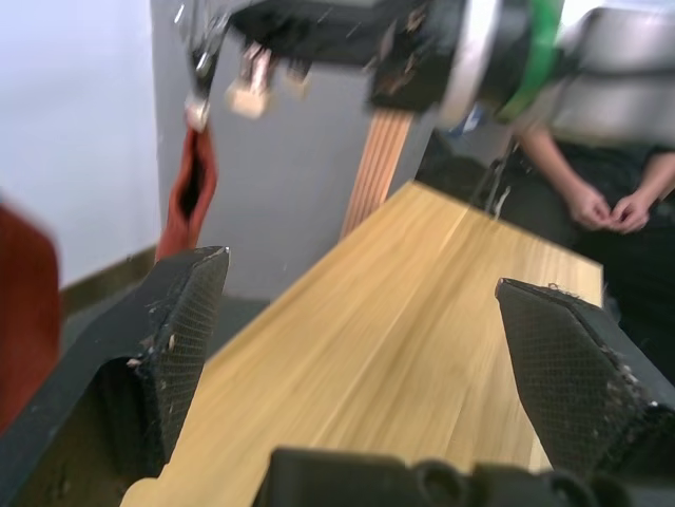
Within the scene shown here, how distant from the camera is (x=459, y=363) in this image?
366 mm

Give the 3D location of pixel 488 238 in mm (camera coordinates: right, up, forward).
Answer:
(196, 19, 535)

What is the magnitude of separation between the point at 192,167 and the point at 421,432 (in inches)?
9.71

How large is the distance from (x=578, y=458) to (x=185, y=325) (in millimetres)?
74

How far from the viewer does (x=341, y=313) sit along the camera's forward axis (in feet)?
1.312

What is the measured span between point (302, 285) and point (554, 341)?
0.349m

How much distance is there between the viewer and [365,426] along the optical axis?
306 mm

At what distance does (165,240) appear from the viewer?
7.73 inches

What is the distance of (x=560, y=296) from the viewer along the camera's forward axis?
8.5cm

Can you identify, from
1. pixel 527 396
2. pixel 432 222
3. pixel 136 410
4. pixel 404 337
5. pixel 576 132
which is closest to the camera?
pixel 136 410

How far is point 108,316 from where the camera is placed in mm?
66

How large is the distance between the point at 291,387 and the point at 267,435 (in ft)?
0.146

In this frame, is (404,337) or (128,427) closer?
(128,427)

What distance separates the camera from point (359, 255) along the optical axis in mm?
477

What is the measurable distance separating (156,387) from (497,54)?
0.194m

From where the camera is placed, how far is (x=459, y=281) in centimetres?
46.1

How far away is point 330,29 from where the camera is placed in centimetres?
19.3

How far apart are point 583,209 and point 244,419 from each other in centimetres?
92.4

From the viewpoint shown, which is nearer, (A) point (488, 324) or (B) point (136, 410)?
(B) point (136, 410)

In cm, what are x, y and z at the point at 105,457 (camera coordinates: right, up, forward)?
(-3.5, -3.1, 6.1)

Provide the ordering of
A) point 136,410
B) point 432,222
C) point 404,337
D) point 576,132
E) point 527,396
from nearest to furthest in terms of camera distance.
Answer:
point 136,410 < point 527,396 < point 576,132 < point 404,337 < point 432,222

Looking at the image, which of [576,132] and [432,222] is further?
[432,222]

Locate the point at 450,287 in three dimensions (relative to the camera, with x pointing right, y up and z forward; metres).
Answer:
(0.124, -0.038, 0.451)
